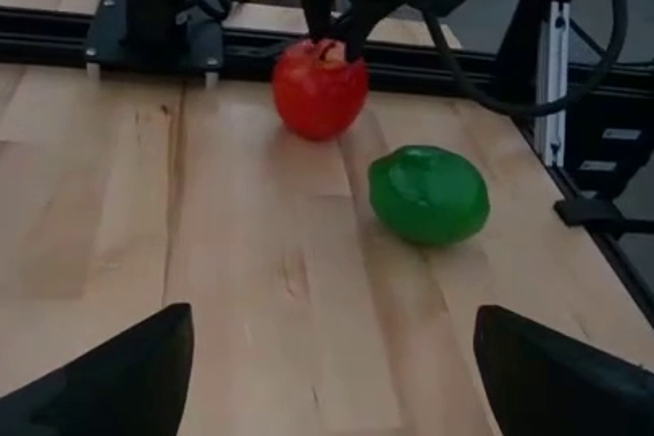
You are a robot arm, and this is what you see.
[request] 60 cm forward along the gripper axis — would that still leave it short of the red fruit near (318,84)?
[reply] No.
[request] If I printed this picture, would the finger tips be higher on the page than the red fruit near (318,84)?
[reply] No.
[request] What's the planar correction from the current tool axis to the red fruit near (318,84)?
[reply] 0.7 cm to the right and 3.1 cm up.
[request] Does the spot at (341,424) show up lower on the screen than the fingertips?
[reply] Yes.
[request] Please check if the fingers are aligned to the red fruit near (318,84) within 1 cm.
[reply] No.
